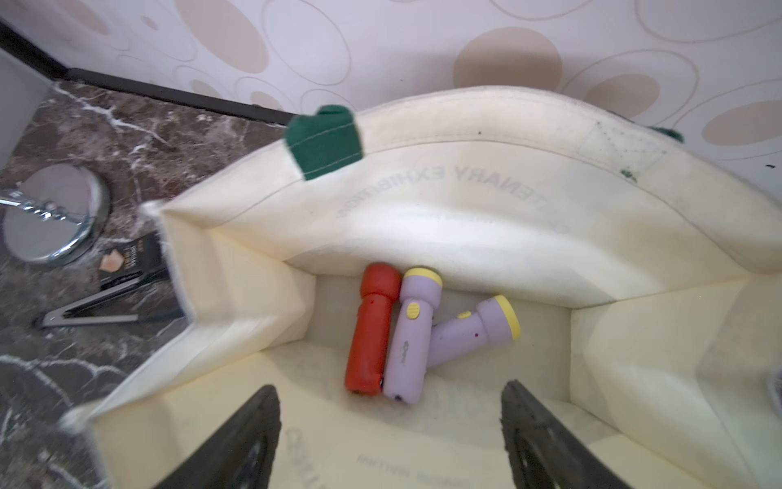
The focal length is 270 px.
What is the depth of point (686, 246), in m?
0.142
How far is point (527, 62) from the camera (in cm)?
25.9
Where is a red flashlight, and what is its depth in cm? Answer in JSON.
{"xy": [381, 282], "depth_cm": 29.5}
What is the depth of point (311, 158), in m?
0.153
